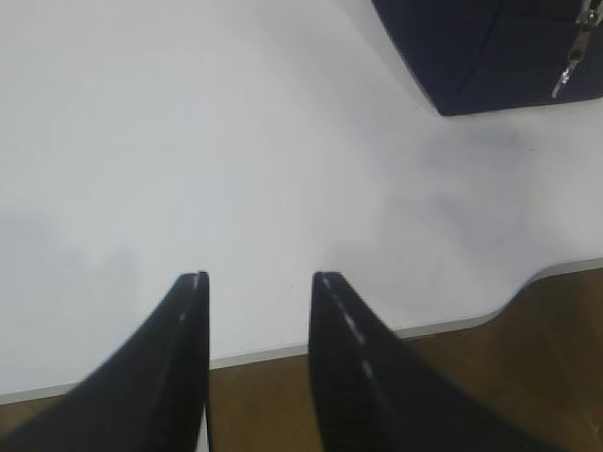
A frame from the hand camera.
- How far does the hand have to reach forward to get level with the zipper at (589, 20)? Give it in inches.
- 10.7 in
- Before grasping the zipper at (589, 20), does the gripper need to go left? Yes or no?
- no
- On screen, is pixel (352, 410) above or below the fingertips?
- below
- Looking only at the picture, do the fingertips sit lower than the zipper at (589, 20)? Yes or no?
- yes
